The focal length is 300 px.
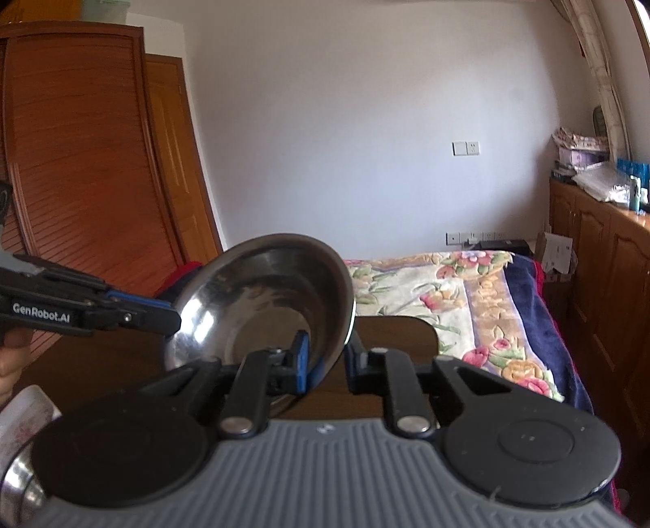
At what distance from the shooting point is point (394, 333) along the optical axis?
0.937ft

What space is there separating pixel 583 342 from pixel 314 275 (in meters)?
1.566

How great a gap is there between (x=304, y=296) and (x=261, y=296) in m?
0.030

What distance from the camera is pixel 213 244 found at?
7.075 feet

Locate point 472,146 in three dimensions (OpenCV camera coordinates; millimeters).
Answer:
(826, -706, 1518)

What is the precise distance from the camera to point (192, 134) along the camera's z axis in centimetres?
188.4

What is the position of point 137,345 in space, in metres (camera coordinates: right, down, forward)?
(-0.268, 0.108, 0.341)

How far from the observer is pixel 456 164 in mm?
1598

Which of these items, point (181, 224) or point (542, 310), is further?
point (181, 224)

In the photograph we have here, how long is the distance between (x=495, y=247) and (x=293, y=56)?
175.1 cm

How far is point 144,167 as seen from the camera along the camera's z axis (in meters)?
1.074

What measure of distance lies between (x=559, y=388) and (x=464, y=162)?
1.431m

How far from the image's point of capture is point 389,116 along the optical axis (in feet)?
5.249

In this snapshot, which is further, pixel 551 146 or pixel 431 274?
pixel 551 146

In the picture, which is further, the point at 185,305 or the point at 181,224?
the point at 181,224

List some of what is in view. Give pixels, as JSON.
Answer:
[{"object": "white flowered dish", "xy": [24, 418]}, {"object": "wooden wardrobe", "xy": [81, 163]}]

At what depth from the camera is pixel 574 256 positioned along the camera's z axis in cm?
118.0

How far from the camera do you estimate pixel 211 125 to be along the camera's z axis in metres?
1.946
